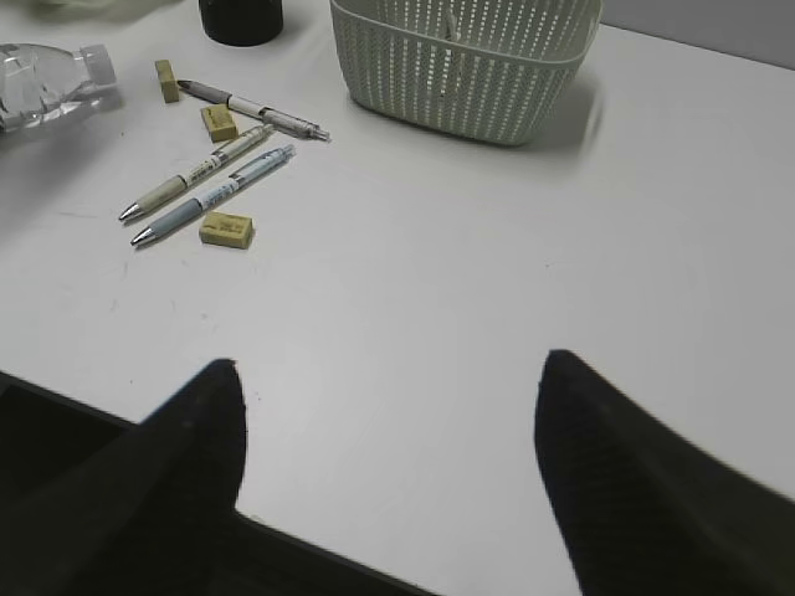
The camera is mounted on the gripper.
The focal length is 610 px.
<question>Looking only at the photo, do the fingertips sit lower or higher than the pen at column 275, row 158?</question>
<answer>The fingertips are lower in the photo.</answer>
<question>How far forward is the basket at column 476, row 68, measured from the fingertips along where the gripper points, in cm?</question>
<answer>That'd be 37.5 cm.</answer>
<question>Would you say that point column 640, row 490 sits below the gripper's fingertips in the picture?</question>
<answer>Yes.</answer>
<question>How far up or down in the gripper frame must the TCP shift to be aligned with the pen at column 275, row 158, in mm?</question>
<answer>It's 42 mm down.</answer>
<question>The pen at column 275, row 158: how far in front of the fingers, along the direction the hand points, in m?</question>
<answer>Roughly 0.375 m.</answer>
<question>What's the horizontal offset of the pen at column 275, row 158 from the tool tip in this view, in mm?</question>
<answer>About 86 mm left.</answer>
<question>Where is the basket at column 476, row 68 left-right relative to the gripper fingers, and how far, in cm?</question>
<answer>Something like 6.8 cm right.</answer>
